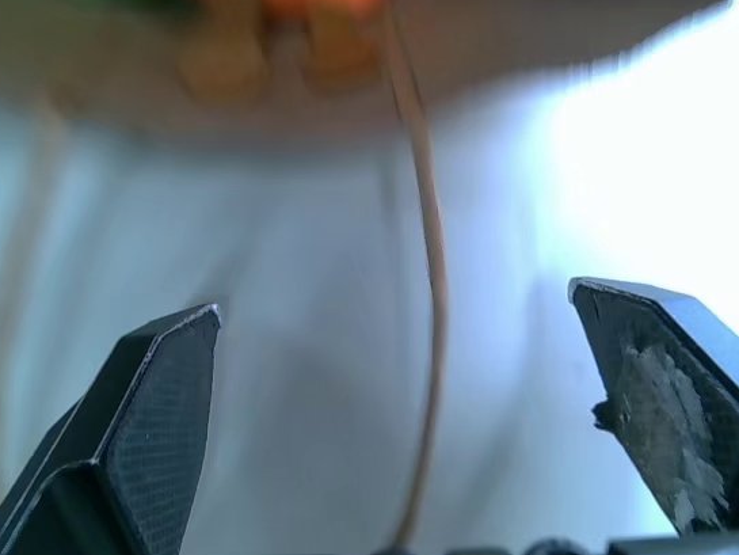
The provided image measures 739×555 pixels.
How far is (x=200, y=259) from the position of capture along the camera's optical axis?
0.118m

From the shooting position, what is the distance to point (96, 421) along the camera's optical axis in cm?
6.3

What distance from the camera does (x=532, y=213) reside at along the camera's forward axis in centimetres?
13.0

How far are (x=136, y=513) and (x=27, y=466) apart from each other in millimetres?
14

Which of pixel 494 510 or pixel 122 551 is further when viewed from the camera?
pixel 494 510

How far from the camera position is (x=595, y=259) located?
12.7cm

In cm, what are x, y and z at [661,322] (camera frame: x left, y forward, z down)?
(-4.0, 7.5, 0.6)

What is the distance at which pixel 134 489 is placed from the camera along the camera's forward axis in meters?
0.065

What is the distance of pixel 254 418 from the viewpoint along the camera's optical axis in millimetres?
103

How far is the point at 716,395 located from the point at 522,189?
0.075m

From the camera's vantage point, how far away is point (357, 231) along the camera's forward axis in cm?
12.3

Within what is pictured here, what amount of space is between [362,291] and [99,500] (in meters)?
0.069

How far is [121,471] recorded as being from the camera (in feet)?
0.202

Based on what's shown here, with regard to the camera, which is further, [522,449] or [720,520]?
[522,449]

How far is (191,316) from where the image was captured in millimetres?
92

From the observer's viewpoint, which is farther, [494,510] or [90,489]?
[494,510]

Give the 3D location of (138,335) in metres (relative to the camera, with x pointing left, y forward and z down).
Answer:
(0.035, 0.079, 0.009)

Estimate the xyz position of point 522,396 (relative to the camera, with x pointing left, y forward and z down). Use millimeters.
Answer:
(-31, 108, 24)

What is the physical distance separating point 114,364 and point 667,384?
0.251 feet
